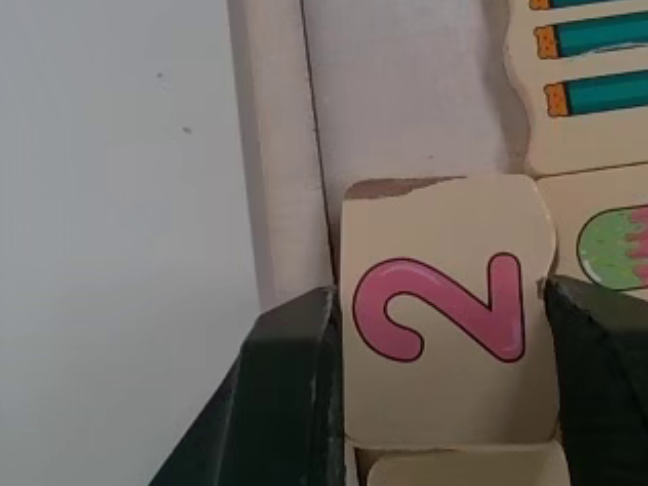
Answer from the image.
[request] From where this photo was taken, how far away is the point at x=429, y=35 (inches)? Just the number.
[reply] 4.6
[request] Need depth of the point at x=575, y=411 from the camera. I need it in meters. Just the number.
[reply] 0.090
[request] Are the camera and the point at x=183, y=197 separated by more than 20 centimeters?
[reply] No.
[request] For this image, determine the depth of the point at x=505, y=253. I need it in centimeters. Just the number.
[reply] 10.4
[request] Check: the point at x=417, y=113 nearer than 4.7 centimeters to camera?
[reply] No.
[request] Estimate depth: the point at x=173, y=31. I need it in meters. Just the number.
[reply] 0.123
